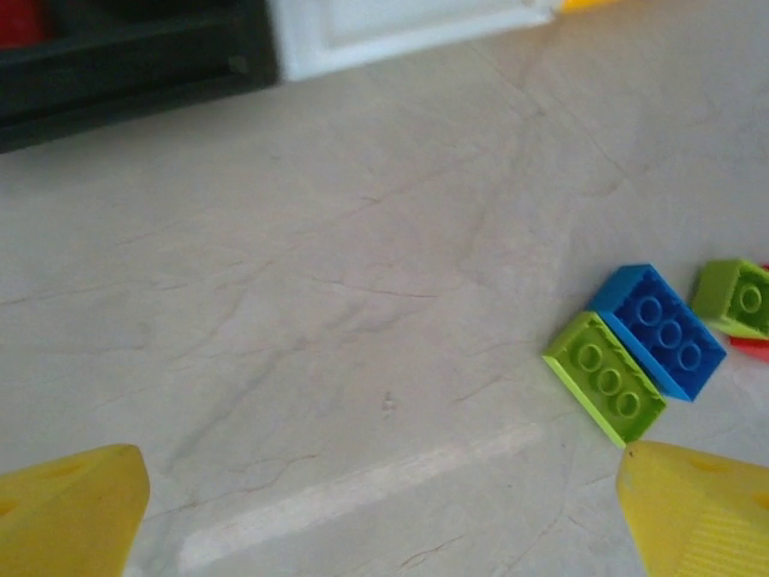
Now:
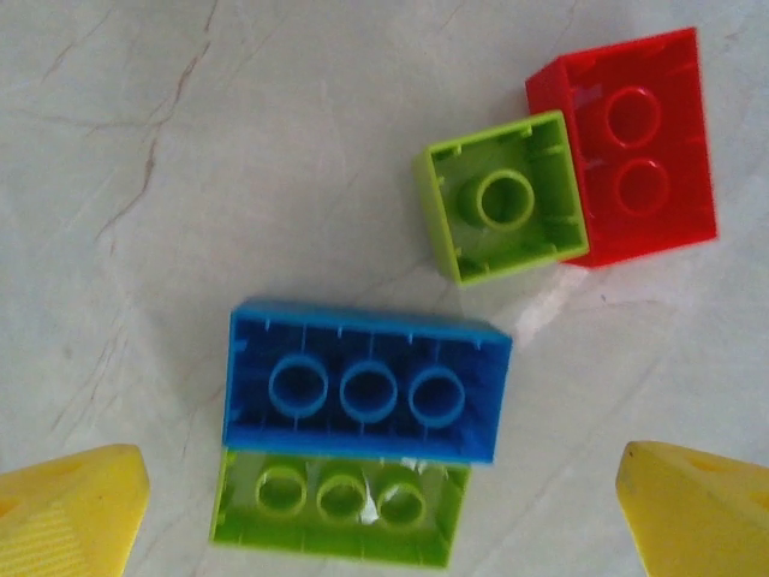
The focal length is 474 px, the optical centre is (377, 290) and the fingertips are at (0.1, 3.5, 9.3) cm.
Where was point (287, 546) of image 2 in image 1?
[579, 386]
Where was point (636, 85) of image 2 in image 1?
out of view
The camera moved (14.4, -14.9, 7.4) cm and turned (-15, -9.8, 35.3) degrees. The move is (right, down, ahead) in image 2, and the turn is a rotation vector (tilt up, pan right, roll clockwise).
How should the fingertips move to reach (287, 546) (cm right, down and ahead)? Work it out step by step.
Same point in image 1: (579, 386)
Lens distortion: small
Without the rotation = (579, 386) rotated by (15, 9.8, -35.3) degrees = (665, 95)
Disparity in y = 95 − 546 = -451 px
Pixels from centre = 95 − 290 = -195 px
Depth = (focal length × move down − pixels from centre × move ahead) ÷ disparity = (474 × (-14.9) − (-195) × 7.4) ÷ (-451) = (-7062.6 − (-1443)) ÷ (-451) = -5619.6 ÷ (-451) = 12.5 cm
Right of the camera = (x − centre x) × depth ÷ focal length = (287 − 377) × 12.5 ÷ 474 = -2.4 cm
Down from the camera = (y − centre y) × depth ÷ focal length = (546 − 290) × 12.5 ÷ 474 = 6.8 cm
Offset = (right, down, depth) − fingertips = (-2.4, 6.8, 12.5) − (0.1, 3.5, 9.3) = (-2.5, 3.3, 3.2) cm
Between the fingers? no
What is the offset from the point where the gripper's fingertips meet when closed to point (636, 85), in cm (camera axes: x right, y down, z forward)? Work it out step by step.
Same point in image 1: out of view, so can't triangulate
Depth by eye ≈ 11.1 cm
Right of the camera = (x − centre x) × depth ÷ focal length = (636 − 377) × 11.1 ÷ 474 = 6.1 cm
Down from the camera = (y − centre y) × depth ÷ focal length = (85 − 290) × 11.1 ÷ 474 = -4.8 cm
Offset = (right, down, depth) − fingertips = (6.1, -4.8, 11.1) − (0.1, 3.5, 9.3) = (6.0, -8.3, 1.8) cm
Between the fingers? no
